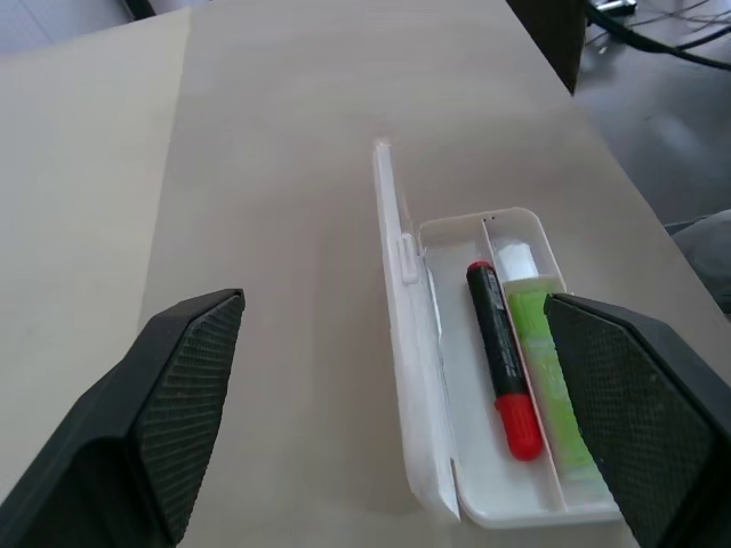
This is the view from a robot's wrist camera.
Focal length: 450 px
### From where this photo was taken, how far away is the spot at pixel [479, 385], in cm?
It's about 23.8 cm away.

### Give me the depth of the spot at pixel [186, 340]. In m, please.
The camera is 0.070 m from the spot at pixel [186, 340].

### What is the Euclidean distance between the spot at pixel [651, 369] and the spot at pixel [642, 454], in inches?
Roughly 0.6 in in a straight line.

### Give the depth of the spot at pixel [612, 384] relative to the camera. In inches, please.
3.0 in.

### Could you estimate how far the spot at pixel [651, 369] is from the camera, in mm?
65 mm from the camera.

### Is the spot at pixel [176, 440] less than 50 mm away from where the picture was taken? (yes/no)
No.

